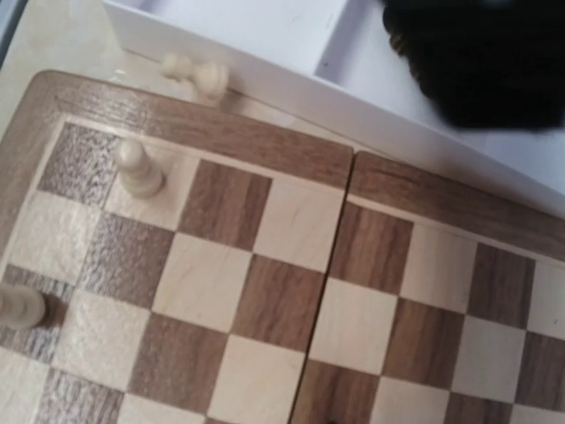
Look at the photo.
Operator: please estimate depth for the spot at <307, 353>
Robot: 15.9 centimeters
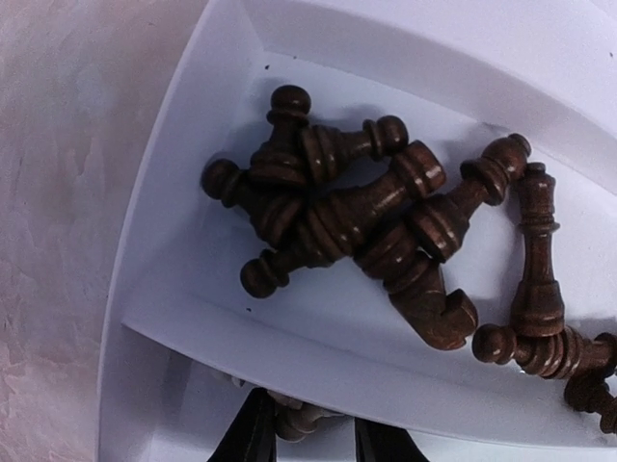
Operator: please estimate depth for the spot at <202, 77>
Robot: 6.8 centimeters
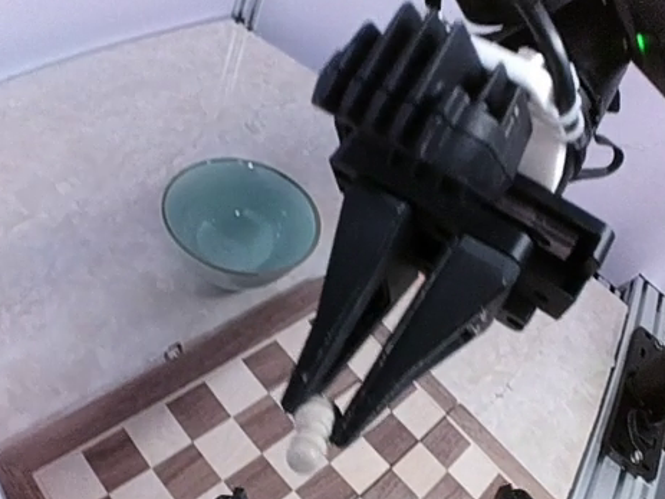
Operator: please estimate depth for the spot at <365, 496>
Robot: 28.9 centimeters
